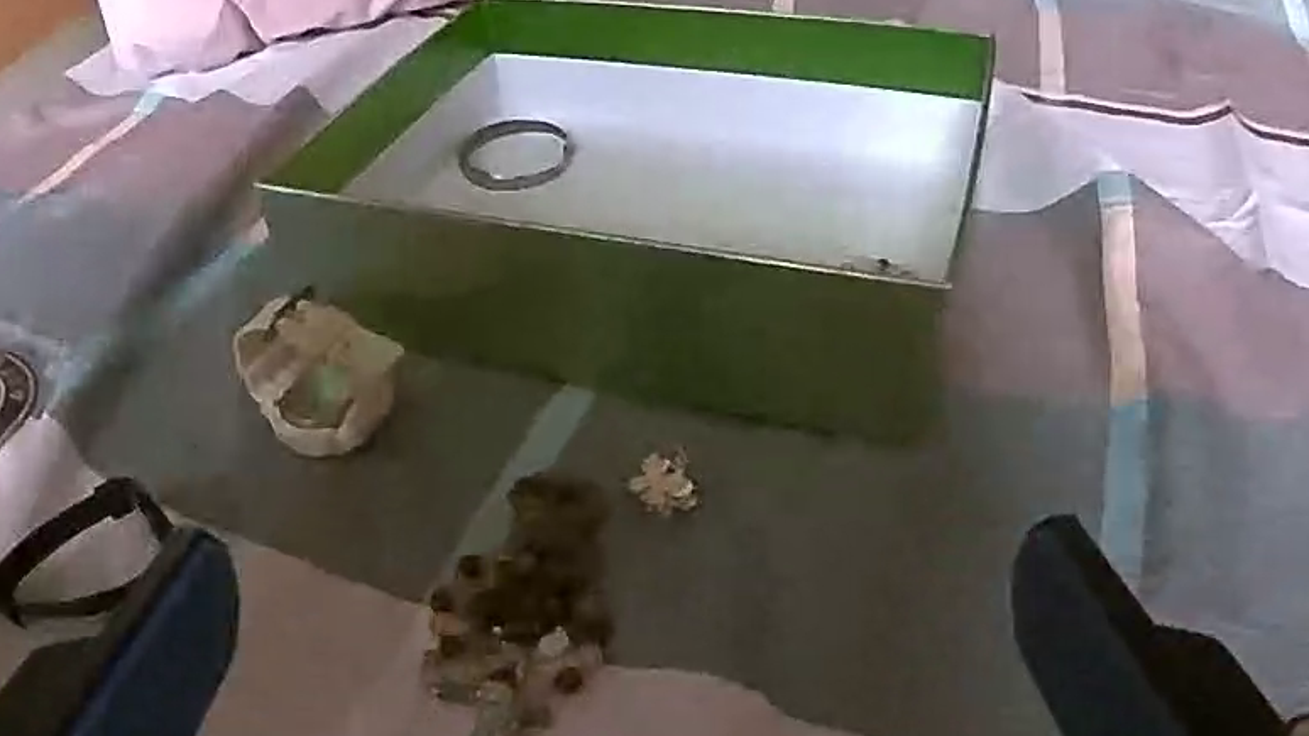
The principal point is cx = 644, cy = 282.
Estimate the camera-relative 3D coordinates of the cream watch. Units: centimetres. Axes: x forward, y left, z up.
37.1, 11.6, -5.3
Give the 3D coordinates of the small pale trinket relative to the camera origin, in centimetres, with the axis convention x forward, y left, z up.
34.1, -1.1, -7.8
